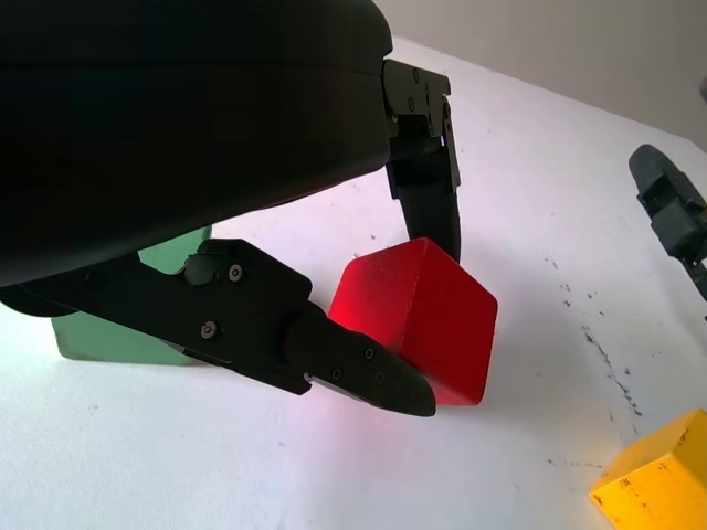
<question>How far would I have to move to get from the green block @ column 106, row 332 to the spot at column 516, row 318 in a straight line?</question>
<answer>21.5 cm</answer>
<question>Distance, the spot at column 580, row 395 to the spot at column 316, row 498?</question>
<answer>16.8 cm</answer>
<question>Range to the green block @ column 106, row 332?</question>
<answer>13.8 cm</answer>
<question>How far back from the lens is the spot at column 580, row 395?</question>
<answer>24.2 cm</answer>
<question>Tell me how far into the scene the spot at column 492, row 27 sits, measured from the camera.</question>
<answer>49.3 cm</answer>
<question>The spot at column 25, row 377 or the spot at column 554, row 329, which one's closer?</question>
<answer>The spot at column 25, row 377</answer>
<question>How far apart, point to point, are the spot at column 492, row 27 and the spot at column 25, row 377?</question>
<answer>53.8 cm</answer>
